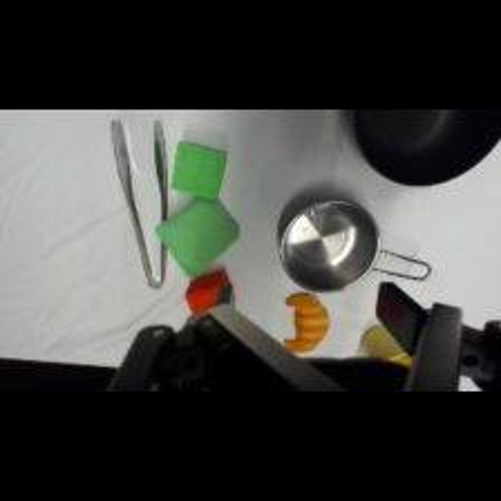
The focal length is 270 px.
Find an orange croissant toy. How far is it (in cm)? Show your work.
Position in the image: (307, 320)
Opposite edges: (295, 322), (328, 324)
Size in pixels = √((328 − 295)² + (324 − 322)²) = 33 px
Real size ≈ 5.3 cm
Depth = focal length × real size ÷ size in pixels = 270 × 5.3 ÷ 33 = 43.4 cm
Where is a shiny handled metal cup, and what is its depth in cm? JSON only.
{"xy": [327, 244], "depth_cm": 40.6}
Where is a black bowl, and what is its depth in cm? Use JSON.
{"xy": [430, 144], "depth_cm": 35.6}
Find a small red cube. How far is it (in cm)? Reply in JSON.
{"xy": [209, 294], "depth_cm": 38.1}
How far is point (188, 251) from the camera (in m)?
0.345
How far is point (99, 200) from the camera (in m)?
0.380
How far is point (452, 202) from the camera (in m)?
0.388
